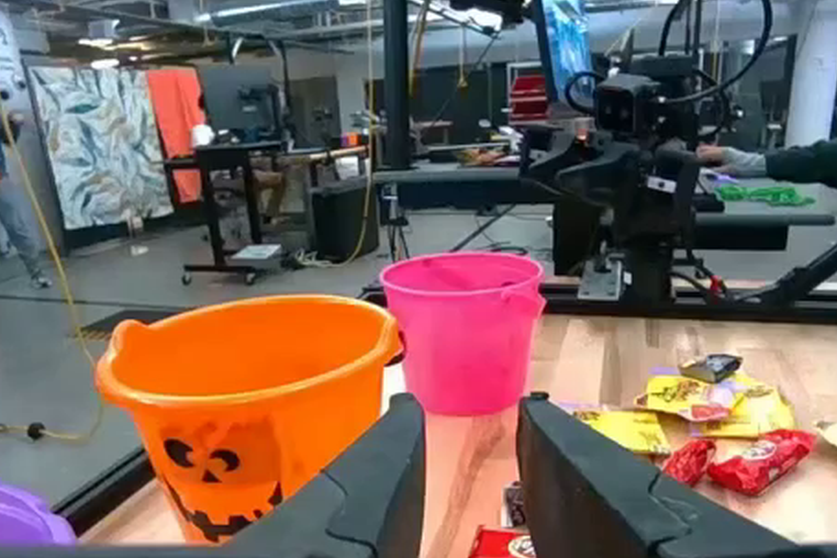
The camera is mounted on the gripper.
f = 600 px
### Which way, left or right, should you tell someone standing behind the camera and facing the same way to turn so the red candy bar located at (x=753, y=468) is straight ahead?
right

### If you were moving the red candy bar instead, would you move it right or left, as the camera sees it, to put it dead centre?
left

